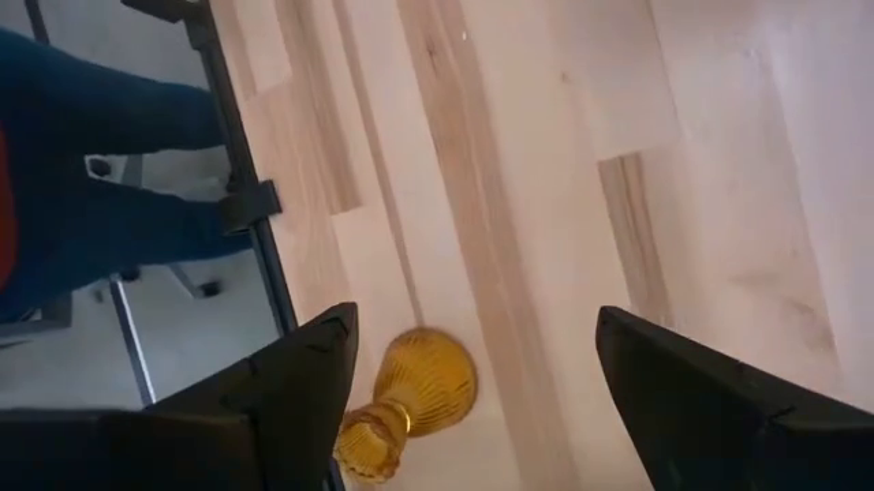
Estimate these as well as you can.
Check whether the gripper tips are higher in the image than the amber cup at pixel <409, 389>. yes
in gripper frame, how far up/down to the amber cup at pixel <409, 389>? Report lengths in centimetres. 12 down
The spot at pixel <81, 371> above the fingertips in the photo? no
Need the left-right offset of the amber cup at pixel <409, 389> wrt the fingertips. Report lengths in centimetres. 3 left
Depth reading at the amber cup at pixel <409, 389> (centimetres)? 26
